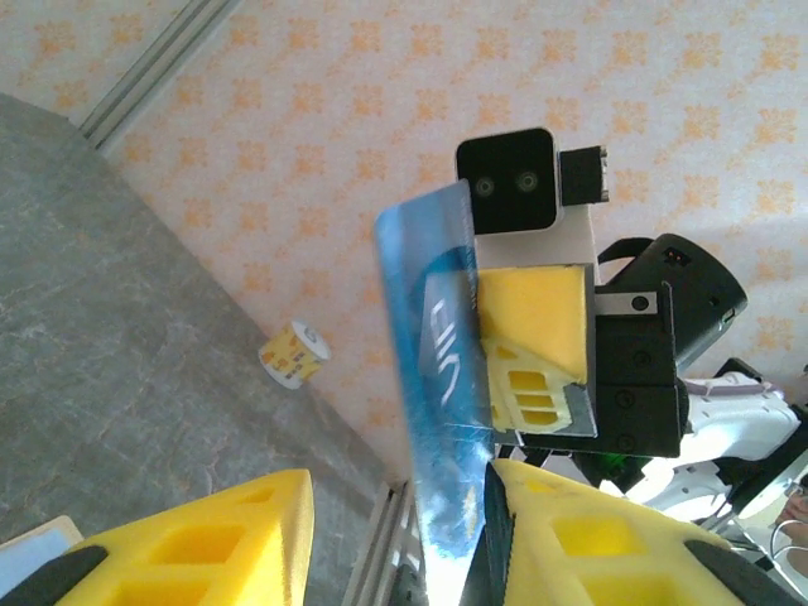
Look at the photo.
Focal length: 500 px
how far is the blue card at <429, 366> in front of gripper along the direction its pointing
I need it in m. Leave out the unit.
0.009
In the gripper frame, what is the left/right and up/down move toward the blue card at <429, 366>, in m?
right: 0.005; up: 0.021
